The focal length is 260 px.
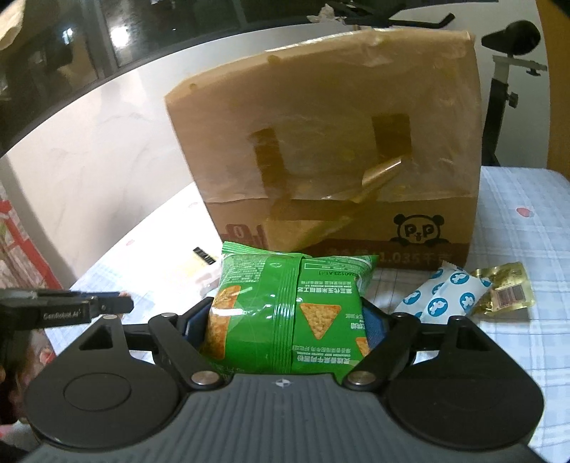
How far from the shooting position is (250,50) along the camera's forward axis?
1102 mm

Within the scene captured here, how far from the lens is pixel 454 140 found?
16.1cm

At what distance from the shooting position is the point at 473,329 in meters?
0.070

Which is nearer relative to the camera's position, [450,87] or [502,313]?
[450,87]

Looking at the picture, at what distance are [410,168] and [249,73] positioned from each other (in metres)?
0.152

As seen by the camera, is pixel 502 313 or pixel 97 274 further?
pixel 97 274

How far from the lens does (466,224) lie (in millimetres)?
195

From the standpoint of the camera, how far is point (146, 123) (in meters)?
1.017

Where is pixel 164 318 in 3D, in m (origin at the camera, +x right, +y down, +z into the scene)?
(-0.044, 0.031, 0.089)

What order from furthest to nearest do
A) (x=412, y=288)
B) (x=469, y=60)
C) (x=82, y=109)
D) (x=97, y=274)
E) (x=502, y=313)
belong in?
(x=82, y=109), (x=97, y=274), (x=412, y=288), (x=502, y=313), (x=469, y=60)

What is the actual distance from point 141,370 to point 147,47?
148.3 cm

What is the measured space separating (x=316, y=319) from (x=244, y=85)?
193 mm

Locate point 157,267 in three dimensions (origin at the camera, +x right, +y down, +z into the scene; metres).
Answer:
(-0.206, 0.053, 0.405)

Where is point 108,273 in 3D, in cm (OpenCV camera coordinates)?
(-34.4, 7.5, 44.2)

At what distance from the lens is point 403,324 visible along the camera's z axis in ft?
0.271

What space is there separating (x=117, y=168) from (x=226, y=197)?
1.042 m

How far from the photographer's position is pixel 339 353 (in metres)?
0.097

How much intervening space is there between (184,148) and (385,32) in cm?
23.1

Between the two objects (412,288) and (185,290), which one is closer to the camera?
(412,288)

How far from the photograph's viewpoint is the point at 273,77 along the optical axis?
0.612 feet

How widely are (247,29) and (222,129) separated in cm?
136.3

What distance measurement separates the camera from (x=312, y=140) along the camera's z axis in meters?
0.211

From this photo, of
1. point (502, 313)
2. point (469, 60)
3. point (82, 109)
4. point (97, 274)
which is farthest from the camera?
point (82, 109)
